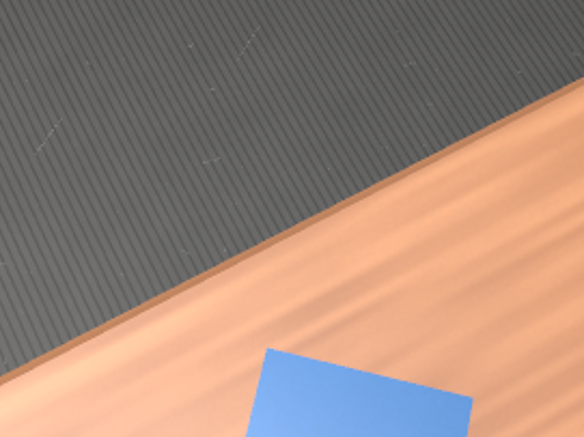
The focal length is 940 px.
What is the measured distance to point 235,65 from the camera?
1.168 meters

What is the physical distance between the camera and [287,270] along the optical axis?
18.0cm

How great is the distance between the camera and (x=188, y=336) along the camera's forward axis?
176 millimetres

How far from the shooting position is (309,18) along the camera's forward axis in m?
1.189
